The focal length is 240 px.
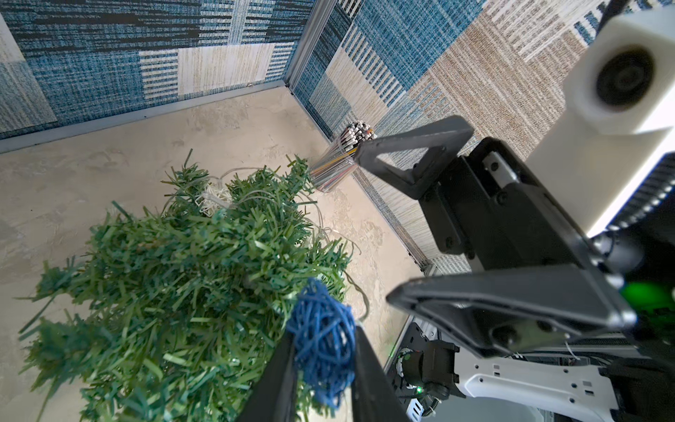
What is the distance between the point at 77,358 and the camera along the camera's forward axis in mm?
110

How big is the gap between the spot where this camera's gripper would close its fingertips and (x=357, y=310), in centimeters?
49.5

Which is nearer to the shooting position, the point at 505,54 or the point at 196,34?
the point at 505,54

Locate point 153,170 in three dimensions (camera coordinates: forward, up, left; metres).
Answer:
(0.447, 0.061, 0.326)

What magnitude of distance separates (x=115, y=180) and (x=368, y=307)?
56.1cm

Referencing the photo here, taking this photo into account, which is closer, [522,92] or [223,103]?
[522,92]

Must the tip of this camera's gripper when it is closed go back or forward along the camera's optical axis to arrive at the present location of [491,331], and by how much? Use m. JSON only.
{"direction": "forward", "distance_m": 0.024}

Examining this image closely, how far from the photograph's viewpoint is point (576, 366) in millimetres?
342

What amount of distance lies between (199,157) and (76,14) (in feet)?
0.804

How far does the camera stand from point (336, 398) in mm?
78

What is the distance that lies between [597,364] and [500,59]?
48.6cm

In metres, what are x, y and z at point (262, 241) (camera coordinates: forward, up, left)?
(0.126, -0.018, 0.034)

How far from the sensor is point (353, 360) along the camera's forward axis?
0.256 ft

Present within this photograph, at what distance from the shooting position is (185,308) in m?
0.148

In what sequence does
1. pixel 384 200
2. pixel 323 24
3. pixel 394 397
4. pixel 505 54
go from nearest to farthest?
pixel 394 397 < pixel 505 54 < pixel 323 24 < pixel 384 200

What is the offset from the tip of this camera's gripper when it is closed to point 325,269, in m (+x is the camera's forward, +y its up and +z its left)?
(0.072, 0.008, 0.001)

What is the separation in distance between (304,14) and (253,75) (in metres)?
0.203

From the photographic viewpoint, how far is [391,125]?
0.643m

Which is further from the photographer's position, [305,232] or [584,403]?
[584,403]

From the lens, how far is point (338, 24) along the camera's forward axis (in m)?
0.613

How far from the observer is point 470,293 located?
0.094 meters

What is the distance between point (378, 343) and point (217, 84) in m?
0.715

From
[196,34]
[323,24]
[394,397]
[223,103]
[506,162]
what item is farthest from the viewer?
[323,24]

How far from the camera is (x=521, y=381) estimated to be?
365 millimetres

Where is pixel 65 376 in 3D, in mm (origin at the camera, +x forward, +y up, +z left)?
(114, -78, 126)

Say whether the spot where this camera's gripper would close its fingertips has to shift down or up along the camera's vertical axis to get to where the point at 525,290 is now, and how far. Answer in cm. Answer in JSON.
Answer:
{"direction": "up", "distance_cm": 1.9}
